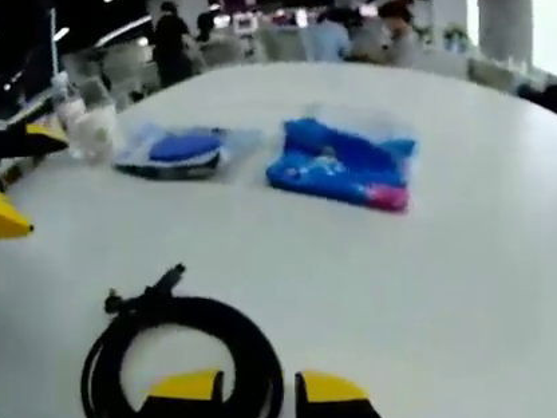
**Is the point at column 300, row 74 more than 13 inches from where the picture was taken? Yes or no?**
Yes.

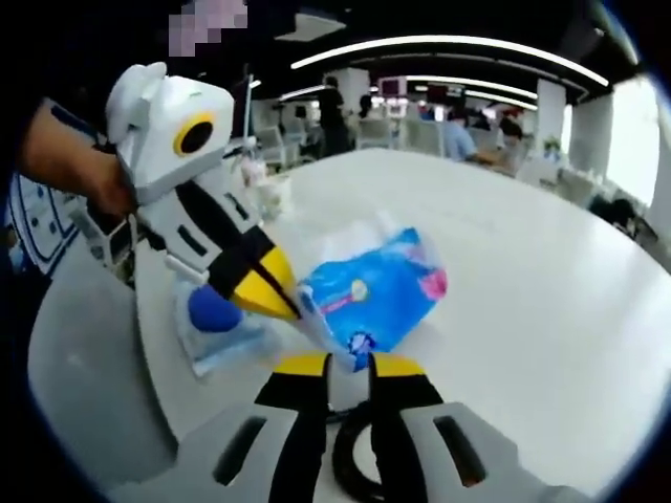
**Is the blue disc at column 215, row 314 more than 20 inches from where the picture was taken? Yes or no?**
No.

